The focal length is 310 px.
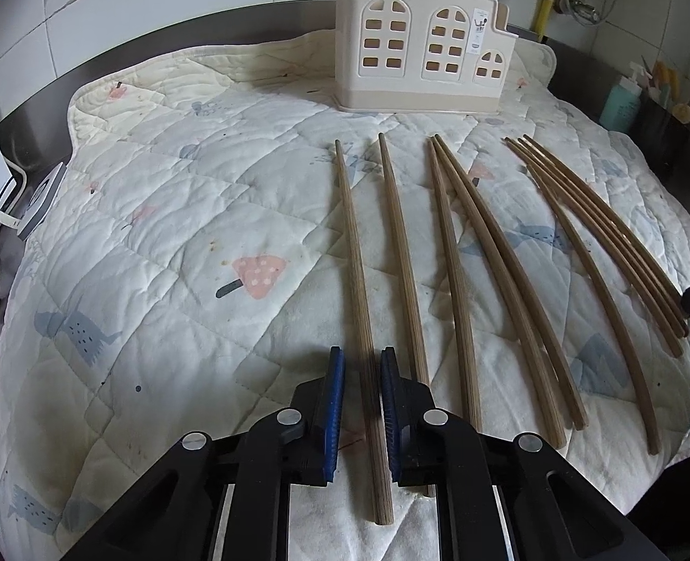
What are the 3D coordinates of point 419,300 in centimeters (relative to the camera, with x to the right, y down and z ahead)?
(3.5, 0.9, 14.4)

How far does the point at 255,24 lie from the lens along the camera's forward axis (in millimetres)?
272

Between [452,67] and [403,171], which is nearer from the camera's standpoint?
[403,171]

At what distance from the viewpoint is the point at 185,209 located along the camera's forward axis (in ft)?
0.599

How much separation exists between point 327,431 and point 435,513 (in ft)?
0.196

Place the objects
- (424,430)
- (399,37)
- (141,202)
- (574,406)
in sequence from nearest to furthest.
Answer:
(424,430)
(574,406)
(141,202)
(399,37)

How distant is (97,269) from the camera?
15.2cm

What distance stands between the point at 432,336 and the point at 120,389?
14.9 centimetres

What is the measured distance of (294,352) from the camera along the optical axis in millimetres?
128

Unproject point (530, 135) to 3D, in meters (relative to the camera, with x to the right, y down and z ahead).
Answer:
(0.199, -0.158, 0.267)

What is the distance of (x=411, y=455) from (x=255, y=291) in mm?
105

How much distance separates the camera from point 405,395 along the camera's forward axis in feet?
0.297

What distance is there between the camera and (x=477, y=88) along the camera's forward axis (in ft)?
0.868

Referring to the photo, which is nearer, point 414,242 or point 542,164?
point 414,242

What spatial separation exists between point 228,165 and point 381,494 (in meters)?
0.226

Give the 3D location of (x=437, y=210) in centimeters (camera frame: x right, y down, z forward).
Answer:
(5.7, -4.3, 18.2)

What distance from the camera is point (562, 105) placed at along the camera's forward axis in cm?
37.0

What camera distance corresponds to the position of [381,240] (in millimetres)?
166

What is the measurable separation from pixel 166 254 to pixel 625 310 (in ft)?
0.936

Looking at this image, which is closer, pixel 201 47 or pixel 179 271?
pixel 179 271

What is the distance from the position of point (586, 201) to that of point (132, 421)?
0.334m

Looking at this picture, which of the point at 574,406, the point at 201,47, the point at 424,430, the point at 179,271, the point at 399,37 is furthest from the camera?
the point at 201,47

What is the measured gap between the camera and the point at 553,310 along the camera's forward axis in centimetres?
14.0
